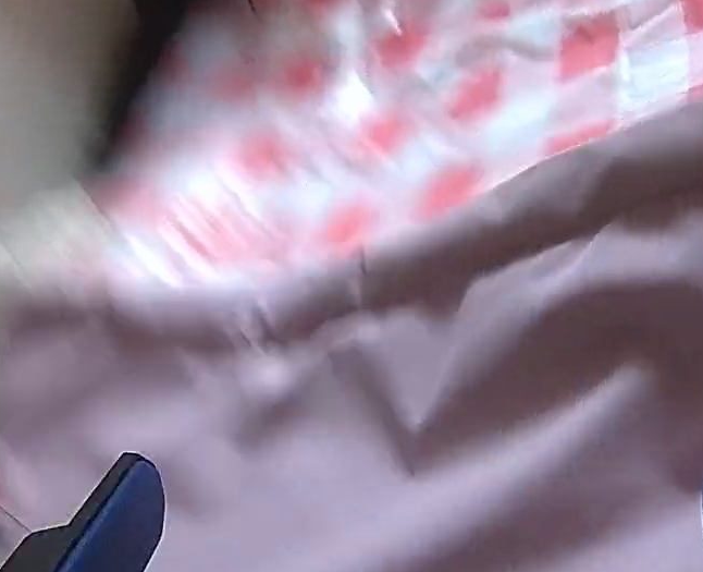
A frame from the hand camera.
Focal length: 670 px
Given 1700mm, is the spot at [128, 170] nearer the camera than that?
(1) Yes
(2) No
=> 1
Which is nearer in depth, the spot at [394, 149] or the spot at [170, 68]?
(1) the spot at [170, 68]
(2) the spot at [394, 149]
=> 2
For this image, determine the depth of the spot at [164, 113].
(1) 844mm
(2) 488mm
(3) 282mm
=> 1
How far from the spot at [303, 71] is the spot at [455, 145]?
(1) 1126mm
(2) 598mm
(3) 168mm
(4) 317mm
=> 4
